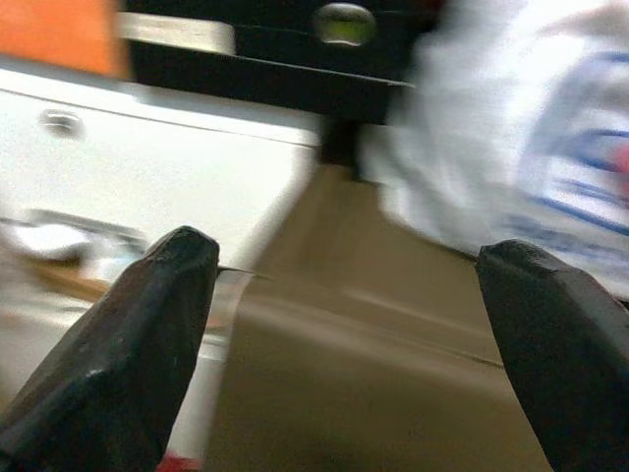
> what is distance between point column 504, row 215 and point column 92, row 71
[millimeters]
335
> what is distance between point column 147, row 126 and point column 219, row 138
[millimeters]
64
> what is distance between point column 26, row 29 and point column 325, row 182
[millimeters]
262
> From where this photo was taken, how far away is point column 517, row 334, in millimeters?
83
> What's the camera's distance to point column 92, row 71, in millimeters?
319
